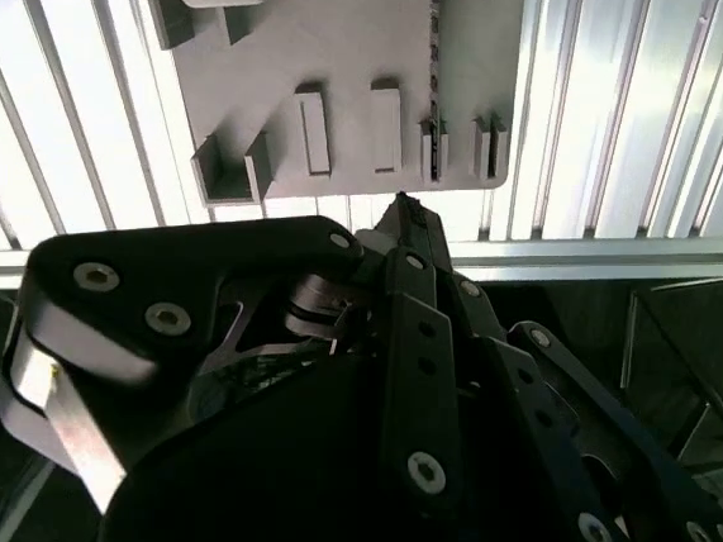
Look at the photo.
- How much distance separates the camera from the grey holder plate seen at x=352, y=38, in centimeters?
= 29.3
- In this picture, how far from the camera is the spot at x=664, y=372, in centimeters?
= 138.8
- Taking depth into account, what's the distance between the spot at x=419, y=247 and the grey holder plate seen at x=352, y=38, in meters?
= 0.209
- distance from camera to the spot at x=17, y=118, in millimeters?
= 335
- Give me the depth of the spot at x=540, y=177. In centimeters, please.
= 34.6
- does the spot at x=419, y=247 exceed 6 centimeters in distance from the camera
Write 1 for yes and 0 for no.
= 1
